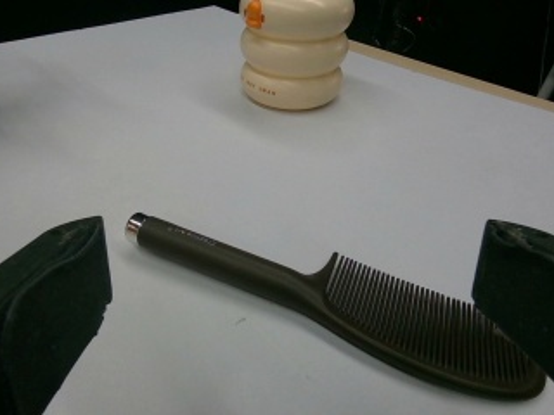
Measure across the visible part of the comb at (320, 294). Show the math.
Physical size: about 21.6 cm
Edges: (129, 222), (544, 378)
Apparent size = sqrt((544 - 129)^2 + (378 - 222)^2) = 443 px
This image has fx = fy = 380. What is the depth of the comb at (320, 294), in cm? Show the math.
Depth = focal length * physical size / apparent size = 380 * 21.6 / 443 = 18.5 cm
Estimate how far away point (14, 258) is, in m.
0.067
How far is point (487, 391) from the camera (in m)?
0.161
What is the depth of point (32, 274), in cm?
6.2
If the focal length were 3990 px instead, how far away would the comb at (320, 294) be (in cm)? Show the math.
Depth = focal length * physical size / apparent size = 3990 * 21.6 / 443 = 194.5 cm
